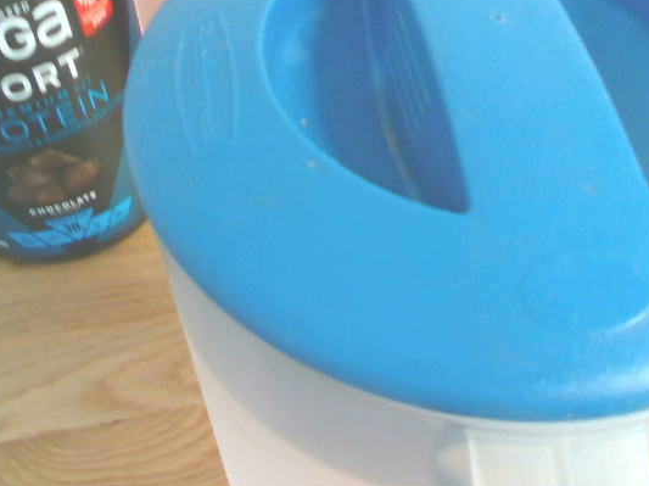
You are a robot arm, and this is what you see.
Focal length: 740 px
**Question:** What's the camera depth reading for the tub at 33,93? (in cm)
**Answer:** Around 31.6 cm.

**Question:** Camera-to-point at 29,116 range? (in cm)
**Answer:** Around 32.4 cm.

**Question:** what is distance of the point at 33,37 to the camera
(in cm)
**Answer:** Around 29.6 cm.

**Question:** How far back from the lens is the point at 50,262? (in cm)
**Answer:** Around 41.1 cm.

